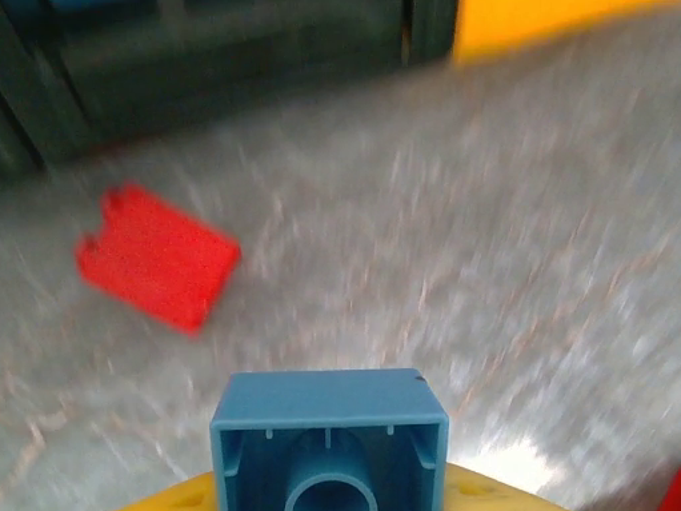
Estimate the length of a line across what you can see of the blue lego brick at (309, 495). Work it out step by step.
Real size ≈ 3.0 cm
Edge pixels: (219, 495), (441, 495)
Size in the image = 441 − 219 = 222 px
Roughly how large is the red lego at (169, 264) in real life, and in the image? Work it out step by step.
Real size ≈ 3.9 cm
Edge pixels: (104, 228), (219, 292)
Size in the image = √((219 − 104)² + (292 − 228)²) = 132 px
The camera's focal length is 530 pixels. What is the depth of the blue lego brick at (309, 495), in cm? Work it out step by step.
Depth = focal length × real size ÷ size in the image = 530 × 3.0 ÷ 222 = 7.2 cm
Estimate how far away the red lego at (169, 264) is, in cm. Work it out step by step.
Depth = focal length × real size ÷ size in the image = 530 × 3.9 ÷ 132 = 15.7 cm
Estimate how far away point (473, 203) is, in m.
0.189
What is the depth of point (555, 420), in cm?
19.3
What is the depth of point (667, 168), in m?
0.202
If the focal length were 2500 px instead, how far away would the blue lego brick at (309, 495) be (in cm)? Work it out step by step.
Depth = focal length × real size ÷ size in the image = 2500 × 3.0 ÷ 222 = 33.8 cm
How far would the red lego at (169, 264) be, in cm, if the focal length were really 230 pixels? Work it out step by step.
Depth = focal length × real size ÷ size in the image = 230 × 3.9 ÷ 132 = 6.8 cm
